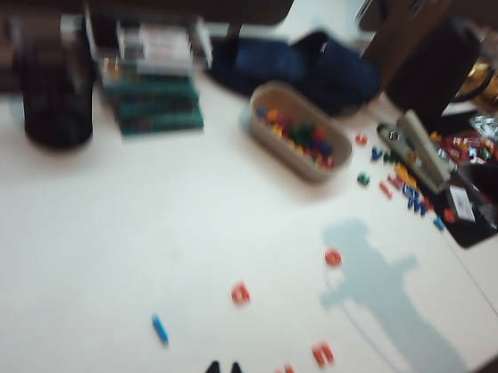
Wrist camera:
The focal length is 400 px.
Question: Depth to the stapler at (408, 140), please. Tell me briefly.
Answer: 78.8 cm, roughly.

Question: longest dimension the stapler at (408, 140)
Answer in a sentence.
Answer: That's around 15.8 cm.

